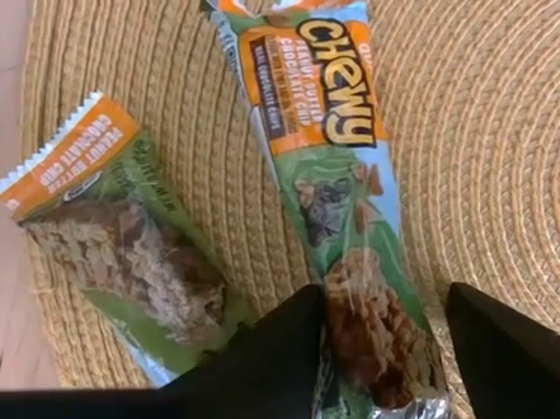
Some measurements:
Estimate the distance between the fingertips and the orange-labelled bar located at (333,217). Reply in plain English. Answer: My estimate: 2.9 cm.
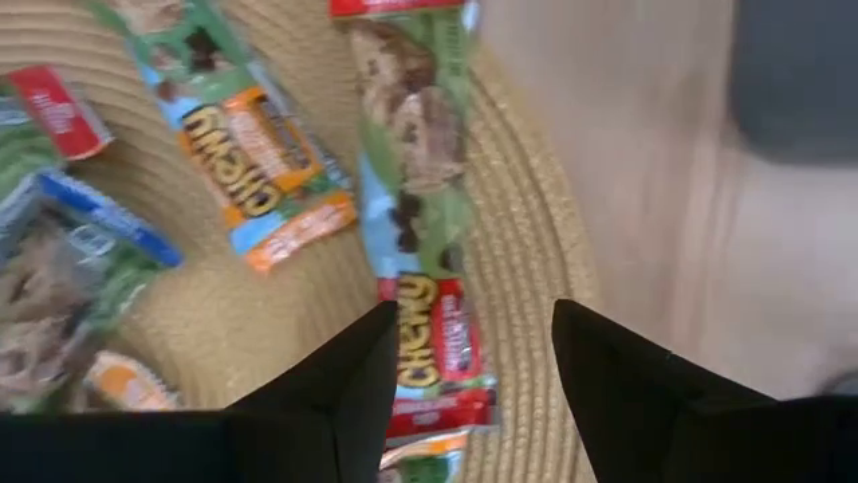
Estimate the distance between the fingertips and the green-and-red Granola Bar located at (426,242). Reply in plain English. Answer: My estimate: 3.1 cm.
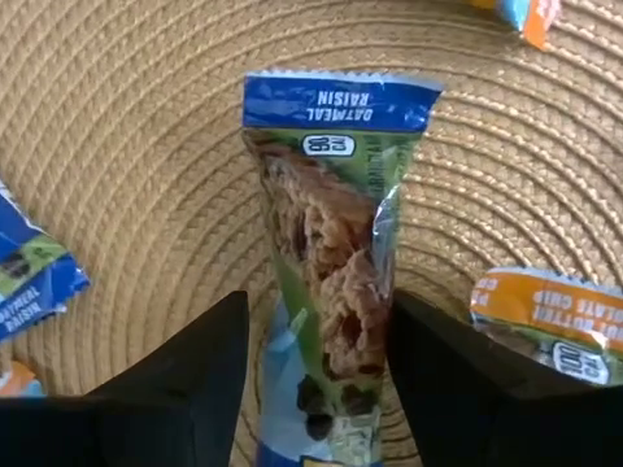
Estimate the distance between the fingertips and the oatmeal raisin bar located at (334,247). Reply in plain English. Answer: My estimate: 2.7 cm.
